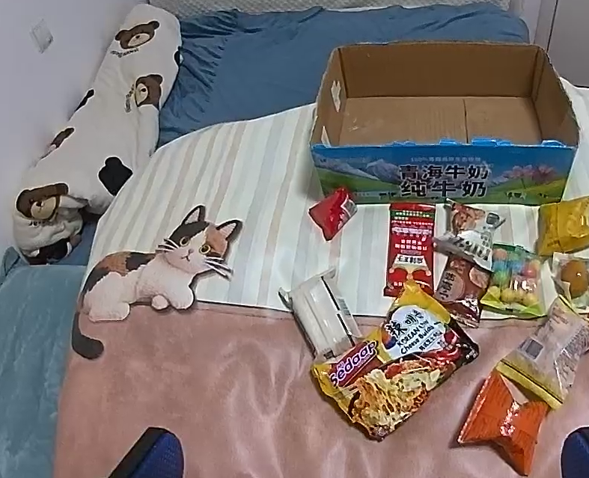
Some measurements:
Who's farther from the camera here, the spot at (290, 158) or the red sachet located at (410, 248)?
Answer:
the spot at (290, 158)
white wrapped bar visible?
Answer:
yes
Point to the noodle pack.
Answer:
(395, 379)
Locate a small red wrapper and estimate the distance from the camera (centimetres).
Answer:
(331, 211), 57 centimetres
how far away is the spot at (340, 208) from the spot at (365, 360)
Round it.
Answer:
approximately 20 centimetres
